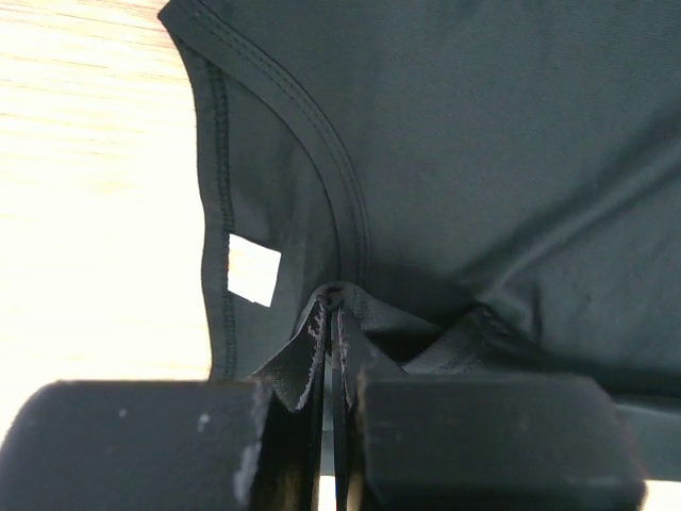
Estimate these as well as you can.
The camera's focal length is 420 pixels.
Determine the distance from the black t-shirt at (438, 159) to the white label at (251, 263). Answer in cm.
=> 9.7 centimeters
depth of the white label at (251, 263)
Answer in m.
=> 0.197 meters
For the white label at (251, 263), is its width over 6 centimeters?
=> nope
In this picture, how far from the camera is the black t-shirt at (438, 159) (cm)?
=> 17.8 centimeters
